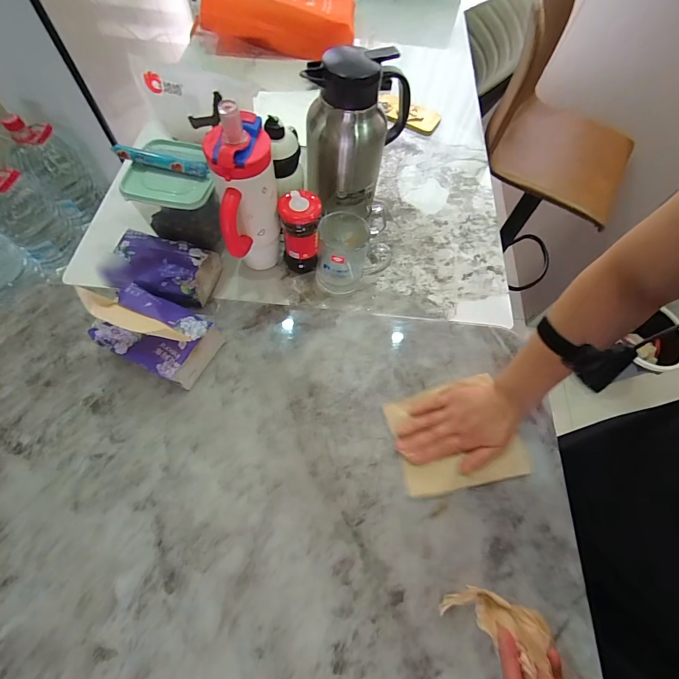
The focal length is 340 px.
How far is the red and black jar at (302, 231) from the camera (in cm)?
57.5
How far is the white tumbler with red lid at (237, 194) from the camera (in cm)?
51.1
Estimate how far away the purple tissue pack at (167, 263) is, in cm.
56.3
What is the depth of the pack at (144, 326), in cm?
48.4
